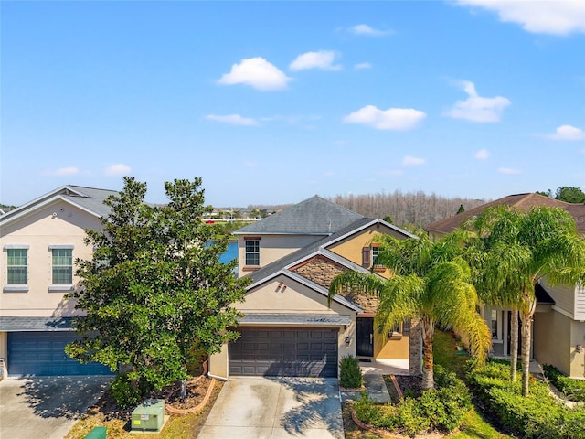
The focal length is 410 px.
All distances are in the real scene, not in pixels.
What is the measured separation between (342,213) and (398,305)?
53.0 feet

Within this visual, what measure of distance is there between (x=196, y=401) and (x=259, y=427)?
2.77m

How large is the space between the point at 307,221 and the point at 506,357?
13754mm

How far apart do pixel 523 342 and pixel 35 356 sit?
59.1 feet

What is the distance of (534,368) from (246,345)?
39.0 feet

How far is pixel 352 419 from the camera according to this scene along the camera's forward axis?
13062mm

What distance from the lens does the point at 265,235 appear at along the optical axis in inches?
1047

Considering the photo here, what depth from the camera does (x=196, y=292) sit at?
43.4 feet

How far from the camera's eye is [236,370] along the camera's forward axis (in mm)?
16375

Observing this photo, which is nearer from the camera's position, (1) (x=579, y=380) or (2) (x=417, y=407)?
(2) (x=417, y=407)

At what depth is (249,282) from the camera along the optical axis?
1525 cm

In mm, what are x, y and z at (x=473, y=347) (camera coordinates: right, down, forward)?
(5227, 3673, 11938)

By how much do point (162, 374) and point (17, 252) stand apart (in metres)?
8.13

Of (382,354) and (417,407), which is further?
(382,354)

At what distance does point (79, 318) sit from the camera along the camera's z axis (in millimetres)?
13789

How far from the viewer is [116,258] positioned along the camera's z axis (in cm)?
1356

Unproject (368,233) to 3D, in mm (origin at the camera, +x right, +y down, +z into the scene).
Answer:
(3885, 721, 21094)

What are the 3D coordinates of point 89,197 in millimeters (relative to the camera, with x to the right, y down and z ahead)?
(-8842, -974, 18016)

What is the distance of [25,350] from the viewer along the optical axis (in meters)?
16.3

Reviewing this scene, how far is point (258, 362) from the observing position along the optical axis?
1633 centimetres

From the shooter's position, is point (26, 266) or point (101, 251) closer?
point (101, 251)
